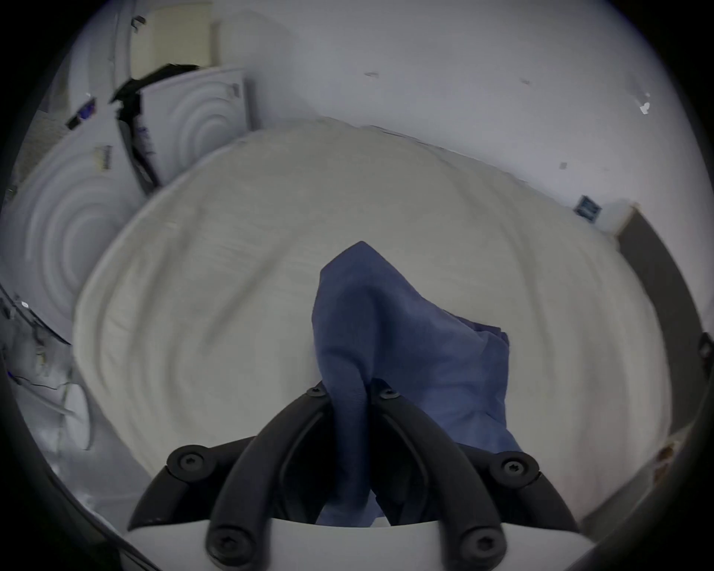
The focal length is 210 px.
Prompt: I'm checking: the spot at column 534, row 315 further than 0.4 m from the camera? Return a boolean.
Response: false

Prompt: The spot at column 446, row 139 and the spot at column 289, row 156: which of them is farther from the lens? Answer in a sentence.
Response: Looking at the spot at column 446, row 139 and the spot at column 289, row 156, the one further back is the spot at column 446, row 139.

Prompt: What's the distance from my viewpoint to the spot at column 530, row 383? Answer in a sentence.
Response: From where the picture was taken, the spot at column 530, row 383 is about 0.194 m away.

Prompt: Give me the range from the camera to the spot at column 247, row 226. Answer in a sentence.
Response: The distance between the lens and the spot at column 247, row 226 is 0.297 m.

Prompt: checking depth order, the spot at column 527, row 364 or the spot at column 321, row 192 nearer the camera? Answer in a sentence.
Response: Of the spot at column 527, row 364 and the spot at column 321, row 192, nearest the camera position is the spot at column 527, row 364.

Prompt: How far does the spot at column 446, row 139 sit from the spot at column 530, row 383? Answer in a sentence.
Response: From the spot at column 530, row 383 to the spot at column 446, row 139 it is 0.975 m.

